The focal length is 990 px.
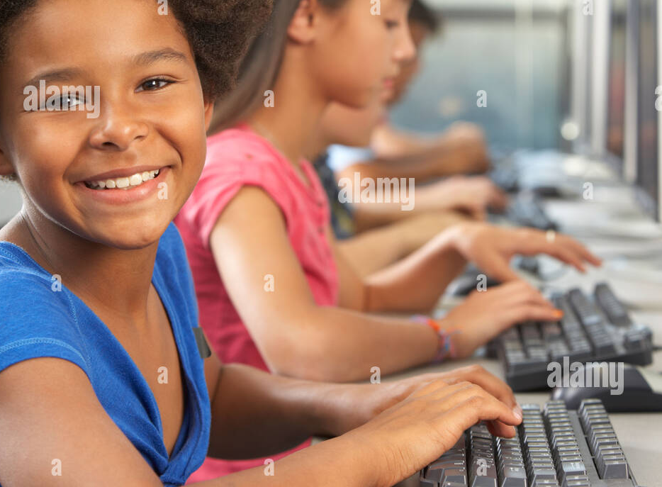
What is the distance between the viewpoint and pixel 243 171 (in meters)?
1.21

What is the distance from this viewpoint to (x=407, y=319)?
1452 mm

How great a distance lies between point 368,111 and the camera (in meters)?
2.03

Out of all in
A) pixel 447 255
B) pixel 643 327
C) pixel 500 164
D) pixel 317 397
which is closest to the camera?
pixel 317 397

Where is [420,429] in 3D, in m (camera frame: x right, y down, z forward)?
(0.07, 0.15, 0.81)

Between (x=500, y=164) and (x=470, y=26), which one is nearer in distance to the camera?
(x=500, y=164)

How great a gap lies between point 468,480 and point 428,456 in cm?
4

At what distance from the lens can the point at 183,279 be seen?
41.4 inches

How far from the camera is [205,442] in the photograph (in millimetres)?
949

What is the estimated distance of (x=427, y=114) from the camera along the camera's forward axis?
4948mm

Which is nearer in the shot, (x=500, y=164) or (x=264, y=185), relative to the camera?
(x=264, y=185)

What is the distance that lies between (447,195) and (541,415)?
1.60 meters

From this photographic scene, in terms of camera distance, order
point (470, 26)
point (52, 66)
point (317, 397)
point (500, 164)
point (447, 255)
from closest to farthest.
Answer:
point (52, 66) < point (317, 397) < point (447, 255) < point (500, 164) < point (470, 26)

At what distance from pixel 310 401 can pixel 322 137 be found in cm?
101

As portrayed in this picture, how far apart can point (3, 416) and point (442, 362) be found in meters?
0.70

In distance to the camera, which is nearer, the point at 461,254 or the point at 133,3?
the point at 133,3

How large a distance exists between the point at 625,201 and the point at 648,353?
59.4 inches

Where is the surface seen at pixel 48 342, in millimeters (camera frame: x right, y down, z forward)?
(-193, 67, 686)

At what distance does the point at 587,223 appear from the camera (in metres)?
2.28

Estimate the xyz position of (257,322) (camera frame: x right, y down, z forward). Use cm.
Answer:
(-8, 9, 114)

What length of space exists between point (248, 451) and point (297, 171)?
0.47m

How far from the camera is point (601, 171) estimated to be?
10.2 ft

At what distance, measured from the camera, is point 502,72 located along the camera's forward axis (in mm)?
4706
